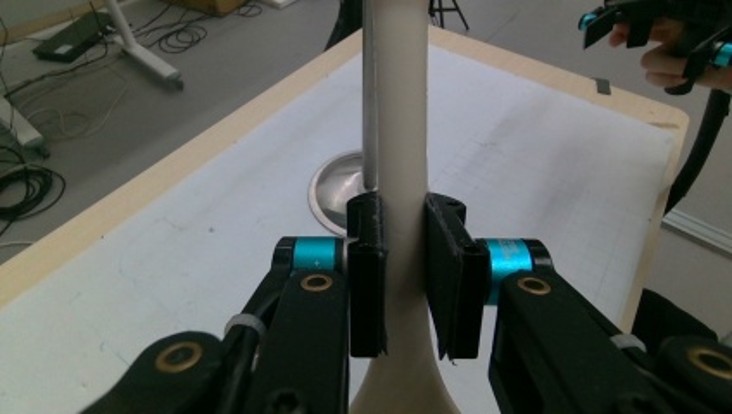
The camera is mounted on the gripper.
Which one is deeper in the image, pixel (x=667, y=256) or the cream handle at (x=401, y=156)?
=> pixel (x=667, y=256)
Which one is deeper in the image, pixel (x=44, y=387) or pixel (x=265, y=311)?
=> pixel (x=44, y=387)
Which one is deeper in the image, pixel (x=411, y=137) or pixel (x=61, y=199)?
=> pixel (x=61, y=199)
